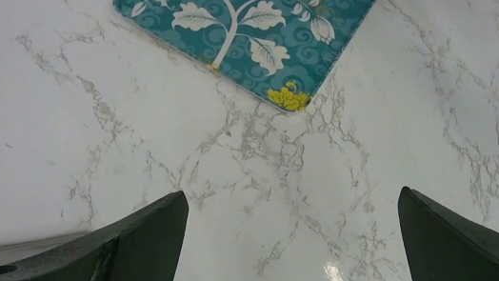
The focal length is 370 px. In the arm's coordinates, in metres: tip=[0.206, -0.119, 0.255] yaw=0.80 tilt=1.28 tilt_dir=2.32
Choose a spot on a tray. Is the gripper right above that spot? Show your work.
Tray: pixel (269, 14)
Spot straight below the gripper: (253, 267)
Error right in the image ≈ 0.007 m
Error up in the image ≈ 0.312 m
Image right, in the arm's axes = (cos(yaw), sin(yaw)) = (cos(0.80), sin(0.80)) = (0.697, 0.717)
Image up, in the arm's axes = (-sin(yaw), cos(yaw)) = (-0.717, 0.697)
Move = error right · image right + error up · image up = 0.007 · (0.697, 0.717) + 0.312 · (-0.717, 0.697) = (-0.219, 0.222) m
New position = tip + move = (0.206, -0.119) + (-0.219, 0.222) = (-0.013, 0.103) m
Length of the move = √((-0.219)² + 0.222²) = 0.312 m
Lined up (within 0.02 m)? 0.312 ≥ 0.02, so no
